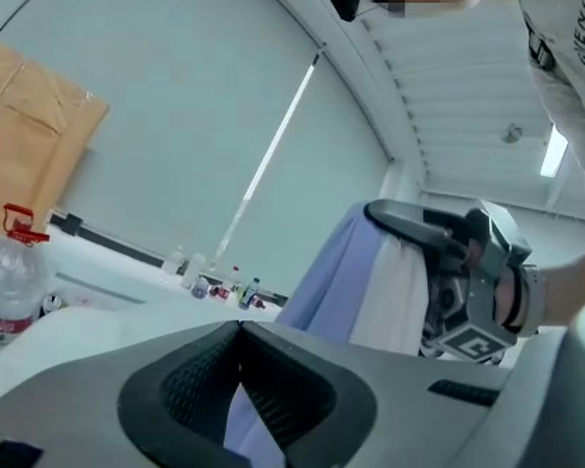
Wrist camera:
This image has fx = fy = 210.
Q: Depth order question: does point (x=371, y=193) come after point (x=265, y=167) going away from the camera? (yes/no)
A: Yes
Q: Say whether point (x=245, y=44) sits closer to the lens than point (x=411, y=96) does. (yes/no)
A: Yes
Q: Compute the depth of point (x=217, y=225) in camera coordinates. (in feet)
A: 4.4 ft
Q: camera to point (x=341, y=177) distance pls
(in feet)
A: 7.3 ft
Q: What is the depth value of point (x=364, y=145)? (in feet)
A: 8.1 ft
